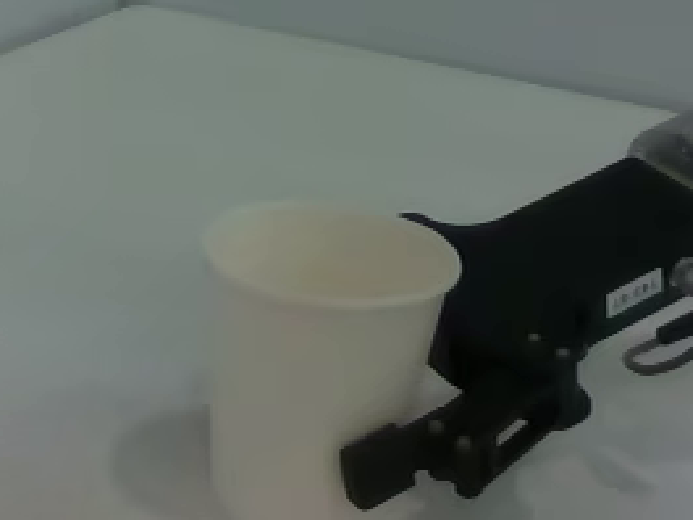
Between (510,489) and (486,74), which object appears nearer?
(510,489)

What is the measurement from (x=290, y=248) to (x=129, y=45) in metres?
0.46

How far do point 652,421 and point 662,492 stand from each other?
47mm

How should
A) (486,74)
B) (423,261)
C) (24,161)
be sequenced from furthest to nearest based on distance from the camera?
(486,74) > (24,161) > (423,261)

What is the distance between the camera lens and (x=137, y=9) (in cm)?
98.1

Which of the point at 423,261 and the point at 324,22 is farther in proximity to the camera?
the point at 324,22

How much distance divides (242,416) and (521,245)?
98 millimetres

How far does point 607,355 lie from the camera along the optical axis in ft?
2.00

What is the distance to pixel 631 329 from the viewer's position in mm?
626

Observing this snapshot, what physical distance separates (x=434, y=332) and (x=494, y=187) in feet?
1.02

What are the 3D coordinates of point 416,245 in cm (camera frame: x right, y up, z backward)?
(2.0, 0.4, -46.6)

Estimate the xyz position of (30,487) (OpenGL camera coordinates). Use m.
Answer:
(-0.092, -0.066, -0.464)

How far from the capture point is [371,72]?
918mm

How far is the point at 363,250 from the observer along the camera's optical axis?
1.547 ft

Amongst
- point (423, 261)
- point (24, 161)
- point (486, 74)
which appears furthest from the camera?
point (486, 74)

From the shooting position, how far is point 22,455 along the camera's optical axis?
479 mm

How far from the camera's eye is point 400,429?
447 millimetres

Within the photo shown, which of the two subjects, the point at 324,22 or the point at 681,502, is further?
the point at 324,22

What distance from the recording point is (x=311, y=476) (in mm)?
451

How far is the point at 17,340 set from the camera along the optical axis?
1.800 feet

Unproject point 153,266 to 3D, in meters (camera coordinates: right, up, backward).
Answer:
(-0.075, -0.003, -0.623)

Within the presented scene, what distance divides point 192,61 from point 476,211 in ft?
0.77

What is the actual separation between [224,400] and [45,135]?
1.058 feet
